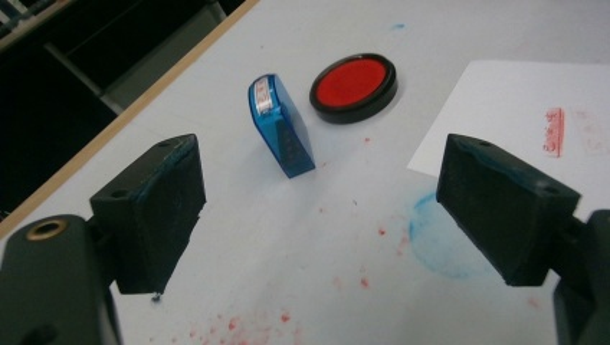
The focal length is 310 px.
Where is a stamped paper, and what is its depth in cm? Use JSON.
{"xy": [518, 114], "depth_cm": 18.2}
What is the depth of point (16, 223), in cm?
35.2
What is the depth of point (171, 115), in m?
0.36
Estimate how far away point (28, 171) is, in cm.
137.4
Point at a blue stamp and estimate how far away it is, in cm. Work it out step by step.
Location: (282, 130)
Opposite edges: (256, 81), (304, 172)
Size in pixels = sqrt((304 - 256)^2 + (172 - 81)^2) = 103 px
Real size: about 6.9 cm
Depth = focal length * real size / size in pixels = 310 * 6.9 / 103 = 20.8 cm
